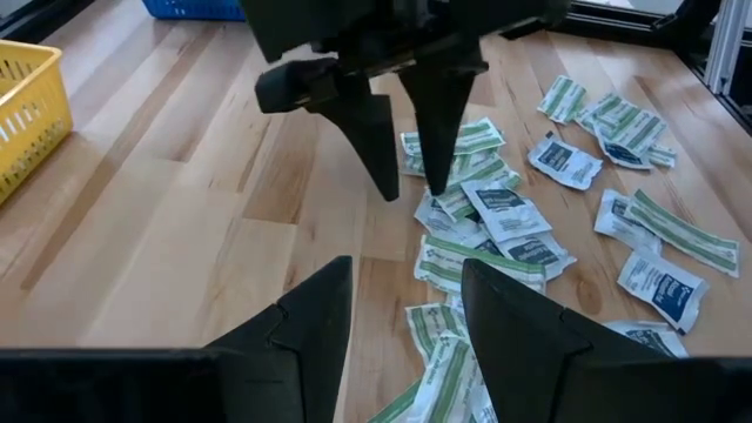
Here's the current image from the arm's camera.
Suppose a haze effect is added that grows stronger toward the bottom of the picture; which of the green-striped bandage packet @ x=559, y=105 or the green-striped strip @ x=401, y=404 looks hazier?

The green-striped strip

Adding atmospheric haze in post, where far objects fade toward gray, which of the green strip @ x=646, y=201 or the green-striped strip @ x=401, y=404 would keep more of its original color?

The green-striped strip

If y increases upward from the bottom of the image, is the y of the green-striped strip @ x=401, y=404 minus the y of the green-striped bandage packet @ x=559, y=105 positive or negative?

Negative

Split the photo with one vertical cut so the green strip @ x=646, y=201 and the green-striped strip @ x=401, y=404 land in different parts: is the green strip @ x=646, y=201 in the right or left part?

Right

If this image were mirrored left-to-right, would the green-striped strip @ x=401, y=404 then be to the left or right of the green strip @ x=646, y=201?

Right

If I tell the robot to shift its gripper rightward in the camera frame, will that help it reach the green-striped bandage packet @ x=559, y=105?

Yes

